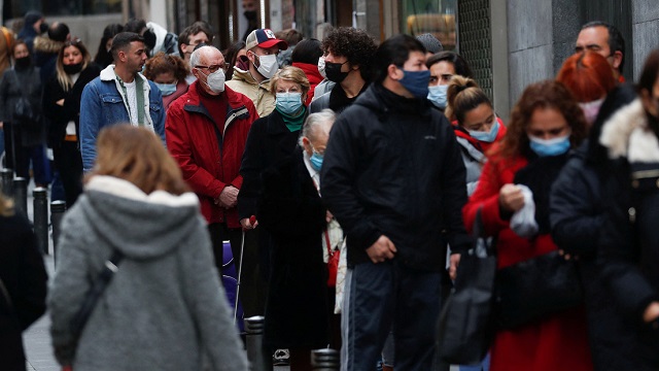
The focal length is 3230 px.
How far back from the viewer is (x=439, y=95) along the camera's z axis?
59.5 feet

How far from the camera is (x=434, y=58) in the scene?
18.4 meters

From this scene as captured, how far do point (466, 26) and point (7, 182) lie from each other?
278 inches

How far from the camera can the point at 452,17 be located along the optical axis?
108ft

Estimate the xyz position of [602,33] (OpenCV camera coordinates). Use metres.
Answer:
(1.45, -0.81, 17.11)

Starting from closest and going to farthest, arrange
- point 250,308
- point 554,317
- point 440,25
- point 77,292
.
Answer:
point 77,292, point 554,317, point 250,308, point 440,25

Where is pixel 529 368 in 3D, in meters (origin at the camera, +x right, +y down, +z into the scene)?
(0.78, 0.72, 12.63)

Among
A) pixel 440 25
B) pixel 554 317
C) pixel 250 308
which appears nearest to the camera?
pixel 554 317

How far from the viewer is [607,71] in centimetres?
1296

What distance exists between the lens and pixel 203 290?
10.6m

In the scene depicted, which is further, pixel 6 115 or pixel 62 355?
pixel 6 115

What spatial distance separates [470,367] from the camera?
1645 centimetres

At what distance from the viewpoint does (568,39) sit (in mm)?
26062

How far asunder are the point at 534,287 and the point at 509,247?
0.52 metres

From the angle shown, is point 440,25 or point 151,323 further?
point 440,25

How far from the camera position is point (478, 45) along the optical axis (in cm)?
3092

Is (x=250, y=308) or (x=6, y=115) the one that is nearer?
(x=250, y=308)

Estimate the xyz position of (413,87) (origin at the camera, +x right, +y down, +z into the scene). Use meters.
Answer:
(0.38, -0.45, 14.77)

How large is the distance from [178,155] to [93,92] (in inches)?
66.8

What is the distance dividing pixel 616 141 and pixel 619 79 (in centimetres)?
397

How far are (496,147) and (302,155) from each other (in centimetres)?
407

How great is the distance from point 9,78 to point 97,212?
2781 cm

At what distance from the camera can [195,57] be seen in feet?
70.6
